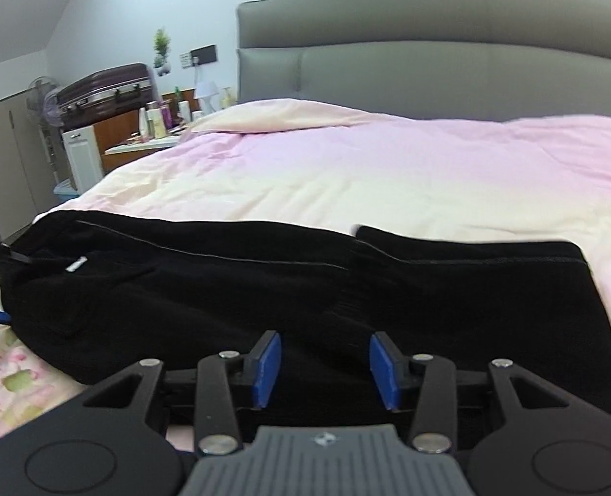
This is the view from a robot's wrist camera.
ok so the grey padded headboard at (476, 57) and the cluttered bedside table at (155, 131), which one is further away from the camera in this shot The cluttered bedside table
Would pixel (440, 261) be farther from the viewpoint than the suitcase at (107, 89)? No
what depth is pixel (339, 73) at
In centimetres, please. 108.1 cm
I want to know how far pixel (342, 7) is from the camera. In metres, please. 1.039 m
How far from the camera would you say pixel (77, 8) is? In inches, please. 69.5 in
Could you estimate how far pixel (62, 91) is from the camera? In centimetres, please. 166.4 cm
